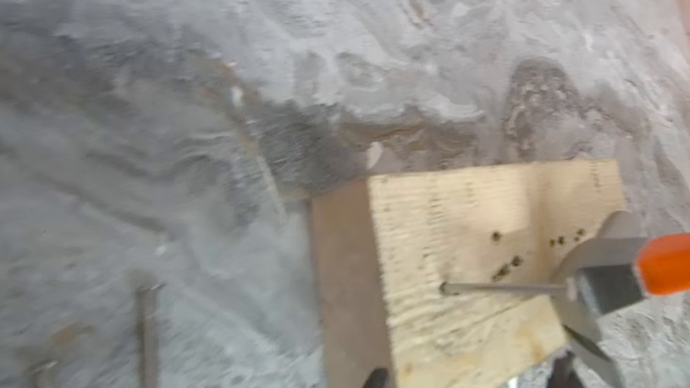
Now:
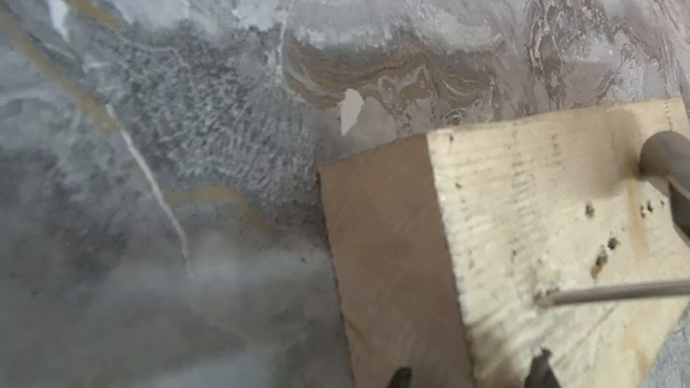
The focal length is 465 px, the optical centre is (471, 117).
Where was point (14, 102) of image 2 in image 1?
[218, 137]
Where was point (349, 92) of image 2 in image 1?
[375, 143]
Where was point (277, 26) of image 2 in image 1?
[336, 103]
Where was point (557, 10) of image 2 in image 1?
[533, 93]
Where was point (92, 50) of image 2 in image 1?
[249, 114]
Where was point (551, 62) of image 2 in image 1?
[524, 131]
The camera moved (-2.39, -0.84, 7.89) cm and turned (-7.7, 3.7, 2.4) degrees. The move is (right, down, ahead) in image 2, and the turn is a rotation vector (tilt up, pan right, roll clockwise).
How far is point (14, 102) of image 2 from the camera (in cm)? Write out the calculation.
In image 1: (218, 137)
Lens distortion: small
Without the rotation = (218, 137) rotated by (7.7, -3.7, -2.4) degrees = (177, 86)
Disparity in x = 177 - 14 = 163 px
Pixels from centre = 177 - 471 = -294 px
Depth = (focal length * move right - pixels from centre * move ahead) / disparity = (465 * (-2.39) - (-294) * 7.89) / 163 = (-1111.35 - (-2319.66)) / 163 = 1208.31 / 163 = 7.4 cm
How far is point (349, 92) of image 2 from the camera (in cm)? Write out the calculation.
In image 1: (375, 143)
Lens distortion: small
Without the rotation = (375, 143) rotated by (7.7, -3.7, -2.4) degrees = (343, 85)
Disparity in y = 85 - 92 = -7 px, too small to triangulate
Estimated depth: about 12.5 cm
